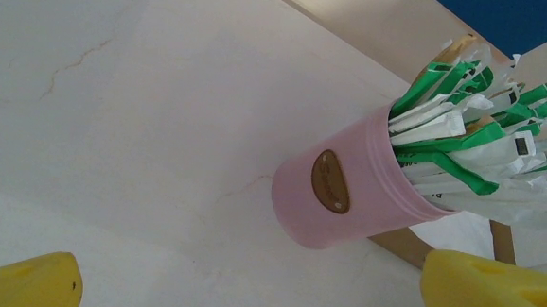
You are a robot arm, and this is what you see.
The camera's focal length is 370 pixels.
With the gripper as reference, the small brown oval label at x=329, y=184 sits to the right.
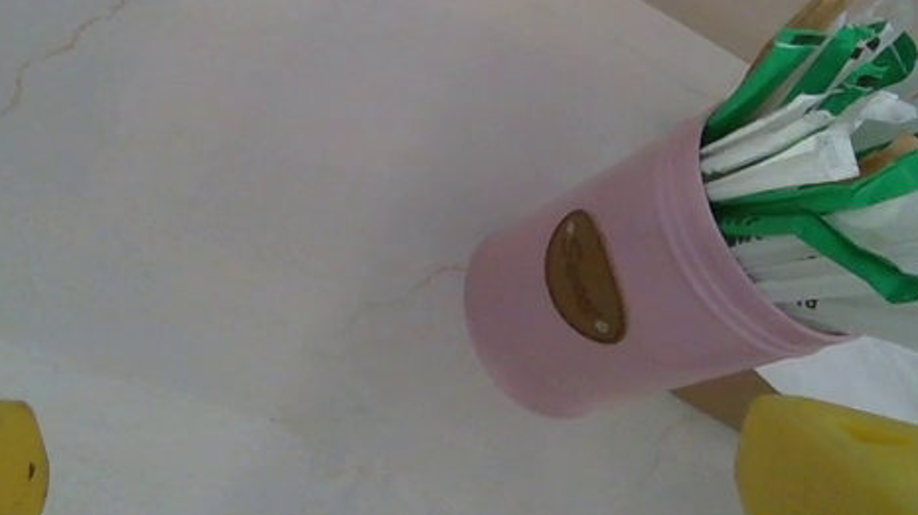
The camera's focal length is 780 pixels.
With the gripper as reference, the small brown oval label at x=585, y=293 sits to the right.
